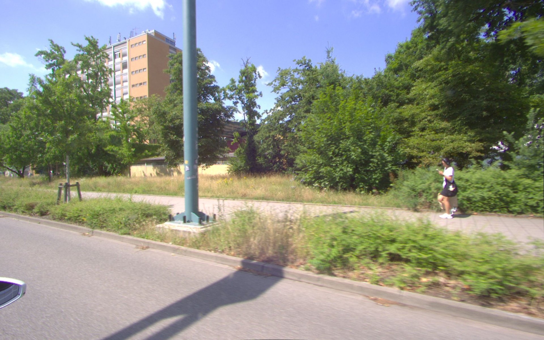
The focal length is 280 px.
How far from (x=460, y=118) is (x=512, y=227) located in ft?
38.9

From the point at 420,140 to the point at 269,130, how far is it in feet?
39.4

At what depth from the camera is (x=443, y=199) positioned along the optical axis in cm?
773

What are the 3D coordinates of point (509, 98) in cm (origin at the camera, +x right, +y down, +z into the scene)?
(1355, -421, 1587)

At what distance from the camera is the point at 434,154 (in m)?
16.6

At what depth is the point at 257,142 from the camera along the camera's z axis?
85.1 feet

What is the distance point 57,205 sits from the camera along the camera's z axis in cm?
954

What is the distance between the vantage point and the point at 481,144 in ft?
48.5

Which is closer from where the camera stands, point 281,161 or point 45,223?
point 45,223

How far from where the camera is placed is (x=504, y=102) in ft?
56.9

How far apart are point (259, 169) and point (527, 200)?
2174 centimetres

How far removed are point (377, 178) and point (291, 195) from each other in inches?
158

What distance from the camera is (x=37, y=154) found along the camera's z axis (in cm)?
3162

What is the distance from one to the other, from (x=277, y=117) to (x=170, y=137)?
8.47 meters

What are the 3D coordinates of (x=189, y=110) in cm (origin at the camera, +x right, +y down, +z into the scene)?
(-195, -147, 653)

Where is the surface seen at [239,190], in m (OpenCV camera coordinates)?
(-1.68, 0.77, 14.23)

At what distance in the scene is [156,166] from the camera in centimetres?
3952

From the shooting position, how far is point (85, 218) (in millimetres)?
7849

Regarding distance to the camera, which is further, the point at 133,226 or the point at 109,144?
the point at 109,144

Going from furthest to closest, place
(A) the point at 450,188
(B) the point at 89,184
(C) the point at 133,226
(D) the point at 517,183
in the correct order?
(B) the point at 89,184, (D) the point at 517,183, (A) the point at 450,188, (C) the point at 133,226

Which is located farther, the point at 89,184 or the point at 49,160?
the point at 49,160

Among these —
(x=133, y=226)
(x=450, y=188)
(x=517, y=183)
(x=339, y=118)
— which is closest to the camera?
(x=133, y=226)

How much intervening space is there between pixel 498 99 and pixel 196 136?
1780 cm
